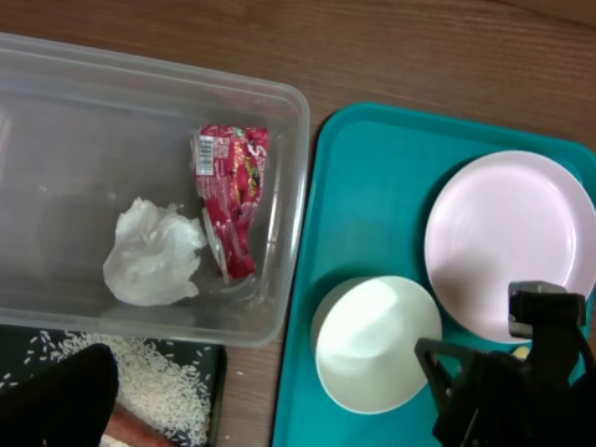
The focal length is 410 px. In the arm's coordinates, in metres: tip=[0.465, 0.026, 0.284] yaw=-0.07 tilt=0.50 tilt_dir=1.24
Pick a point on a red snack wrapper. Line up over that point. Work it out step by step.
Red snack wrapper: pixel (230, 148)
Going straight down, the gripper lands at: (256, 270)
Gap right in the image ≈ -0.025 m
Gap up in the image ≈ 0.107 m
Image right, in the arm's axes = (cos(yaw), sin(yaw)) = (cos(-0.07), sin(-0.07)) = (0.998, -0.070)
Image up, in the arm's axes = (-sin(yaw), cos(yaw)) = (0.070, 0.998)
Move = gap right · image right + gap up · image up = -0.025 · (0.998, -0.070) + 0.107 · (0.070, 0.998) = (-0.017, 0.109) m
Target = tip + move = (0.465, 0.026) + (-0.017, 0.109) = (0.448, 0.135) m
Distance to move = √((-0.017)² + 0.109²) = 0.110 m
Already lined up (within 0.02 m)? 0.110 ≥ 0.02, so no
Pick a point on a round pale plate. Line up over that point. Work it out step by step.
Round pale plate: pixel (514, 231)
Going straight down, the gripper lands at: (256, 270)
Gap right in the image ≈ 0.264 m
Gap up in the image ≈ 0.038 m
Image right, in the arm's axes = (cos(yaw), sin(yaw)) = (cos(-0.07), sin(-0.07)) = (0.998, -0.070)
Image up, in the arm's axes = (-sin(yaw), cos(yaw)) = (0.070, 0.998)
Move = gap right · image right + gap up · image up = 0.264 · (0.998, -0.070) + 0.038 · (0.070, 0.998) = (0.266, 0.019) m
Target = tip + move = (0.465, 0.026) + (0.266, 0.019) = (0.731, 0.045) m
Distance to move = √(0.266² + 0.019²) = 0.267 m
Already lined up (within 0.02 m)? 0.267 ≥ 0.02, so no
